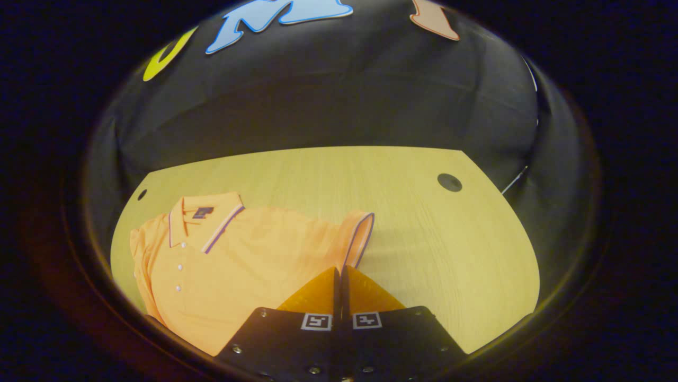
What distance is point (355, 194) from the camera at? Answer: Measured from the camera, point (355, 194) is 257mm away.
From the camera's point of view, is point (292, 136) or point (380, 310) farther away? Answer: For point (380, 310) versus point (292, 136), the deeper object is point (292, 136).
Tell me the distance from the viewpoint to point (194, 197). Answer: The distance from the camera to point (194, 197) is 247mm.
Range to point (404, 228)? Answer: In camera coordinates, point (404, 228) has a depth of 206mm.
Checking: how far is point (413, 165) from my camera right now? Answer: The z-distance from the camera to point (413, 165) is 316mm.
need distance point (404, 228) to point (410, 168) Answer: The real-world distance between point (404, 228) and point (410, 168) is approximately 157mm.
